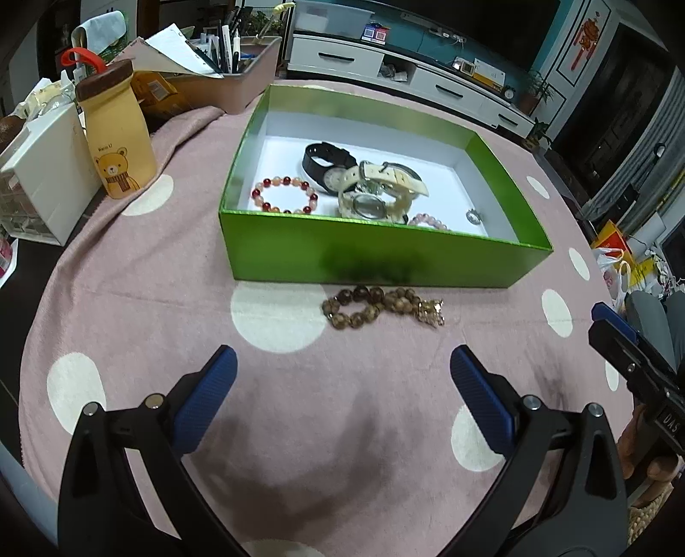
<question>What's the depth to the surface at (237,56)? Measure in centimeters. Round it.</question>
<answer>26 centimeters</answer>
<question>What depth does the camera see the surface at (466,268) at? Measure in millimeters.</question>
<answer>201 millimeters</answer>
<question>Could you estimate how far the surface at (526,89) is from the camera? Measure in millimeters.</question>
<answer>1473 millimeters</answer>
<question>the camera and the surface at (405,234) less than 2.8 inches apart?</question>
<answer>No</answer>
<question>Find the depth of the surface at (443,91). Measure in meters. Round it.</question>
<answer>1.48 meters</answer>
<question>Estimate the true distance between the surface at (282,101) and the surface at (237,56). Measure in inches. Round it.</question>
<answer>6 inches</answer>
